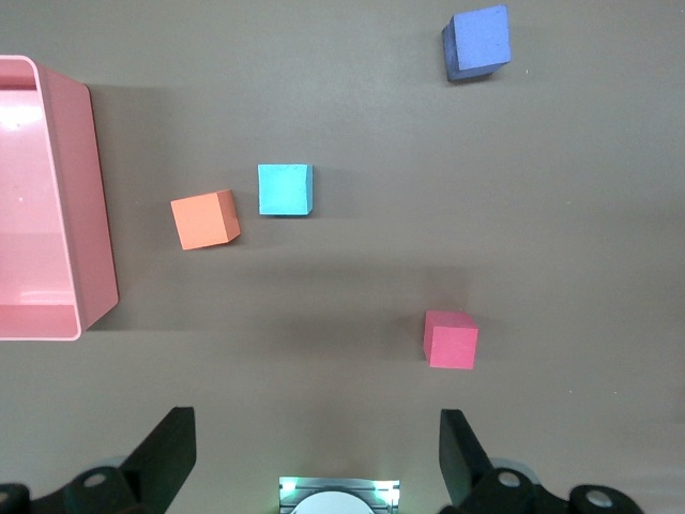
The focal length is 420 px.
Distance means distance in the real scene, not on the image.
Q: What's the as-the-crow-flies distance from point 149,319 to point 185,178? Round it.
A: Somewhere around 9in.
Q: What's the as-the-crow-flies distance from point 643,208 to point 493,421? Round it.
A: Somewhere around 15in.
Q: What's the as-the-crow-flies distance from point 578,363 to point 211,20? Round it.
A: Somewhere around 27in.
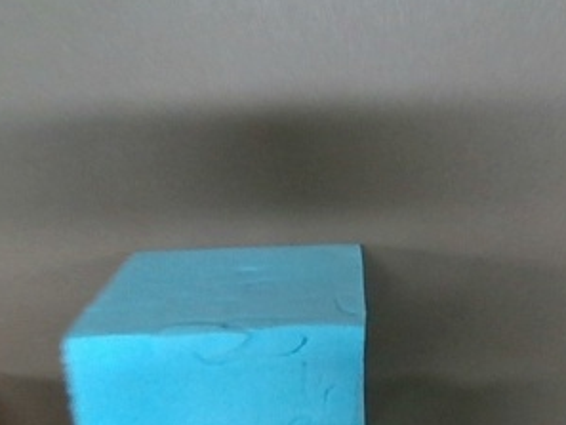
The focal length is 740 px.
Q: What's the as-the-crow-flies distance from point 420,63 to point 40,254? Round it.
A: Somewhere around 4in.
Q: What's the as-the-crow-flies distance from point 94,60 to point 359,147? Round it.
A: Somewhere around 3in.
